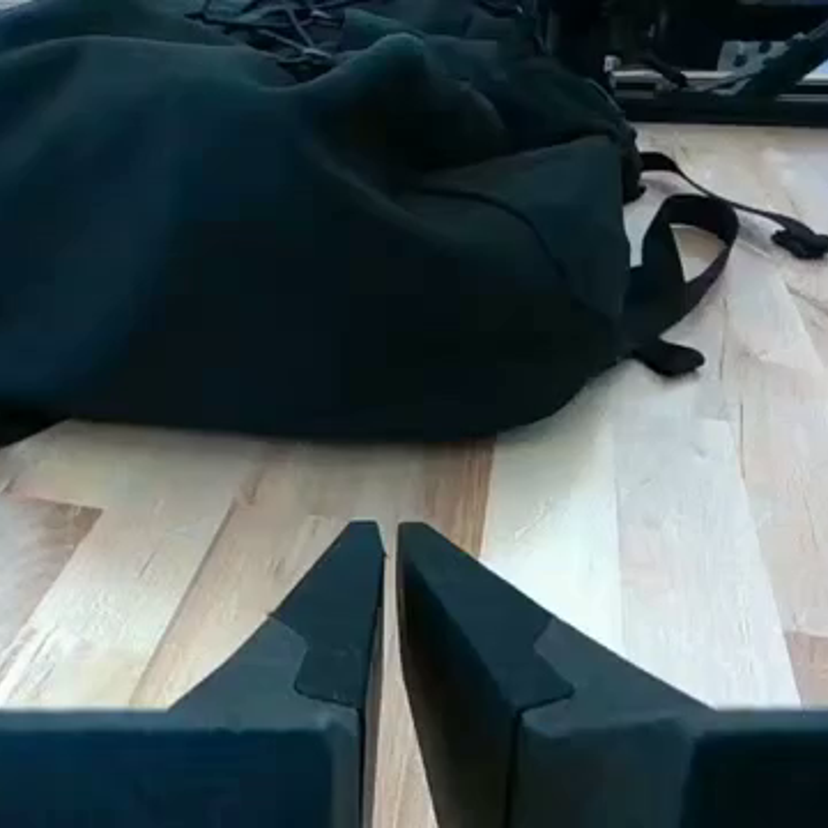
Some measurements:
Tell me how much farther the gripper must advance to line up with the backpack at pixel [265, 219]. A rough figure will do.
0.17 meters.
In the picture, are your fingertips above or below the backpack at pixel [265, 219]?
Below.
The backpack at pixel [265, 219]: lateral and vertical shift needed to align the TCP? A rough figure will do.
Left by 0.03 meters, then up by 0.03 meters.
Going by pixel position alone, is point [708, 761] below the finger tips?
Yes.
